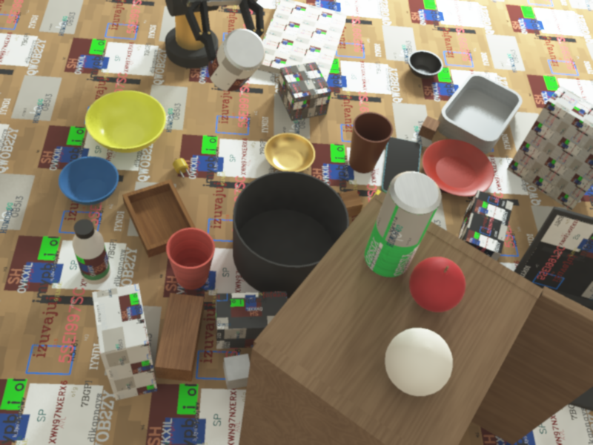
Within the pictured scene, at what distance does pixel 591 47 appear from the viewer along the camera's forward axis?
1.654 metres

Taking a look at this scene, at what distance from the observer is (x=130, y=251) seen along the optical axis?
1168mm

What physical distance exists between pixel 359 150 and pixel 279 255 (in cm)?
26.7

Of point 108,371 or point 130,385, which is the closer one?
point 108,371

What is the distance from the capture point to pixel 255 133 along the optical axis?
1362 millimetres

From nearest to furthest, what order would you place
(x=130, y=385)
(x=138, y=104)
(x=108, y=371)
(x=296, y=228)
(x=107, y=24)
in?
(x=108, y=371) < (x=130, y=385) < (x=296, y=228) < (x=138, y=104) < (x=107, y=24)

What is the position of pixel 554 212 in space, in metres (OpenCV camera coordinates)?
(0.430, -0.017, 1.081)

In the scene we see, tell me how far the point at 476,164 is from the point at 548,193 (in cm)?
15.8

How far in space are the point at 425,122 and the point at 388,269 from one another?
0.743m

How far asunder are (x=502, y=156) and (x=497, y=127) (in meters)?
0.084

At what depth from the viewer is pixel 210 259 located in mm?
1069

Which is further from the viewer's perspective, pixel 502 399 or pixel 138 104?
pixel 138 104

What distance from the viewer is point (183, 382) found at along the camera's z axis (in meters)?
1.044

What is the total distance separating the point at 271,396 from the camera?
73.6 centimetres

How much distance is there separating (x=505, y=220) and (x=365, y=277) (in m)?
0.571

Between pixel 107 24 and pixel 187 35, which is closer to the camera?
pixel 187 35

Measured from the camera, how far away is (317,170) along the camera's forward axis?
132.3 centimetres

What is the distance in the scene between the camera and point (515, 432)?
1010mm

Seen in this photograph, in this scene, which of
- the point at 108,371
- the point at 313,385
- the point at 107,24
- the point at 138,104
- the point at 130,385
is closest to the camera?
the point at 313,385

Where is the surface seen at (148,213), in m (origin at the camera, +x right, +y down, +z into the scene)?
(-0.277, -0.017, 1.215)

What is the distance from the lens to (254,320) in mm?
1037

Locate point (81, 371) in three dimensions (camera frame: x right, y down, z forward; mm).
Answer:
(-343, 238, 1035)

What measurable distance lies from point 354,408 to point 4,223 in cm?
80.4
